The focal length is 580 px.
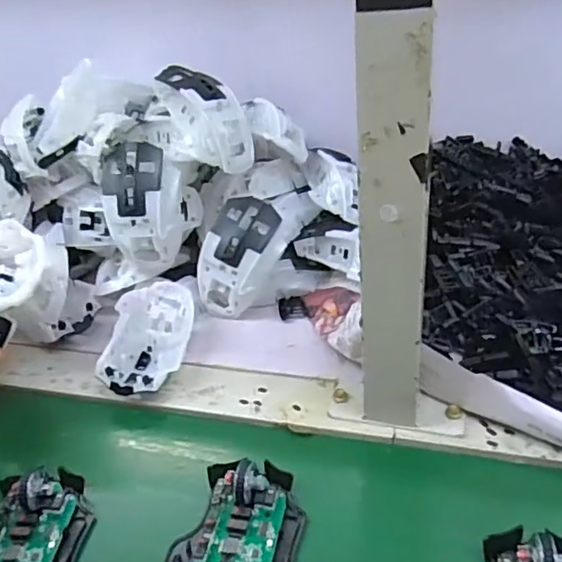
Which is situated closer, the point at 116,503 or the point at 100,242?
the point at 116,503

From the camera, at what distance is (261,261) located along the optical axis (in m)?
0.513

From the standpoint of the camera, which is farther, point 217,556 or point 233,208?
point 233,208

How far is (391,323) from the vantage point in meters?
0.367

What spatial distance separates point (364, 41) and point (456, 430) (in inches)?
10.69

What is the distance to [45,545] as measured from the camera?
35.5 cm

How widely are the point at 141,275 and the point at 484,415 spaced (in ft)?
1.055

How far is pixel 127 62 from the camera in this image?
63.59 inches

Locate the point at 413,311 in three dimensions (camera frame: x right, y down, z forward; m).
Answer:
(0.082, 0.019, 0.359)

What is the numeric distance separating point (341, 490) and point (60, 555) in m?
0.178

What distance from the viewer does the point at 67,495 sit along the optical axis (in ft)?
1.259

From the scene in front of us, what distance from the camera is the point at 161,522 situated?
36.9 centimetres

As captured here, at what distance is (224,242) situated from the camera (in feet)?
1.678

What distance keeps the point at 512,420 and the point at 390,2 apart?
0.284 m

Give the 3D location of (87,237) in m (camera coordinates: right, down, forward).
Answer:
(-0.182, -0.041, 0.548)

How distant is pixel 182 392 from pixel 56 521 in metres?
0.132

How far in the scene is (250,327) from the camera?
532 mm

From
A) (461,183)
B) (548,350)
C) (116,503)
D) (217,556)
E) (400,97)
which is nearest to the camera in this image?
(400,97)

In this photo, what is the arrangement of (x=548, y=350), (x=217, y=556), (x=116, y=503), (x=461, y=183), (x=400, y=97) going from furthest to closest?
(x=461, y=183), (x=548, y=350), (x=116, y=503), (x=217, y=556), (x=400, y=97)

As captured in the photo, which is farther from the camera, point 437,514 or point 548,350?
point 548,350

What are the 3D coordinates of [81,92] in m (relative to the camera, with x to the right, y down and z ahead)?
(-0.187, -0.176, 0.544)

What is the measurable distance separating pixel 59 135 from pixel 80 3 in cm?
118.1

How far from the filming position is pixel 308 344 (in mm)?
505
